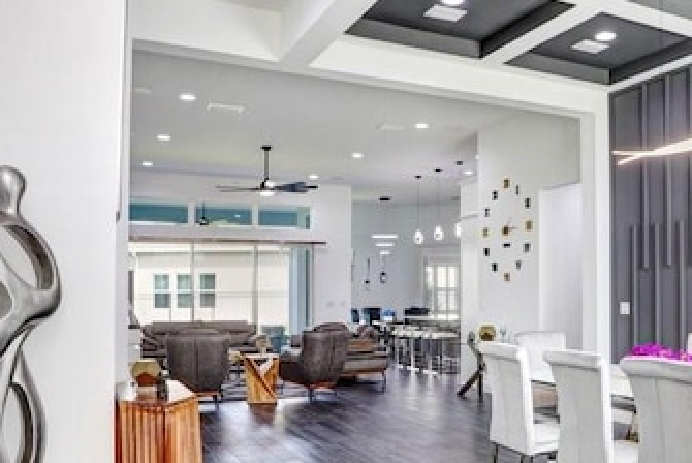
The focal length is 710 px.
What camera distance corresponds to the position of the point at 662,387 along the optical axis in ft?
9.29

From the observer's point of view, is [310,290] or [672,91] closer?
[672,91]

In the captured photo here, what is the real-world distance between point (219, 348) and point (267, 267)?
6066 mm

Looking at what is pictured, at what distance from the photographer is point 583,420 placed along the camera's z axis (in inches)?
132

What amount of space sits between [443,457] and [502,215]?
13.7 ft

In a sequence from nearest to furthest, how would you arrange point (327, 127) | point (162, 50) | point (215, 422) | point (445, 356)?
point (162, 50) < point (215, 422) < point (327, 127) < point (445, 356)

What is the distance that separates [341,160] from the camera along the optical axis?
11507mm

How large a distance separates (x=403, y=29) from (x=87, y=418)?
408 centimetres

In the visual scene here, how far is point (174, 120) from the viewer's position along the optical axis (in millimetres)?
9406

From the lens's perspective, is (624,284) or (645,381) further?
(624,284)

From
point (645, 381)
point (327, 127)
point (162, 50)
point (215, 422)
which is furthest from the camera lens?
point (327, 127)

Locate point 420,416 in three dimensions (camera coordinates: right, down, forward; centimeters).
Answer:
(76, 189, 715)

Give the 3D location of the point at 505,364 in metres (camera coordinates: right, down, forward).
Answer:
(0.90, 0.75, 3.90)

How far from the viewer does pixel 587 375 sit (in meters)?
3.27

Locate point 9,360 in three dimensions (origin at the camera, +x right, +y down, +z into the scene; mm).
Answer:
(-1113, 445, 2605)

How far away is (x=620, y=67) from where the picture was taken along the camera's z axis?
6474 mm

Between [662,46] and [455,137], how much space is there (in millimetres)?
3952

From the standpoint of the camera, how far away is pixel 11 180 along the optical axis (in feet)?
8.85

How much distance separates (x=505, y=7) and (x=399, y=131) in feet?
13.1

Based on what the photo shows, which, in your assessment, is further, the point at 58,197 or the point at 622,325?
the point at 622,325

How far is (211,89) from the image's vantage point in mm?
7866

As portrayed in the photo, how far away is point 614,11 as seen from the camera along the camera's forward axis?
508 centimetres

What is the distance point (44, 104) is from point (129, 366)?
3054mm
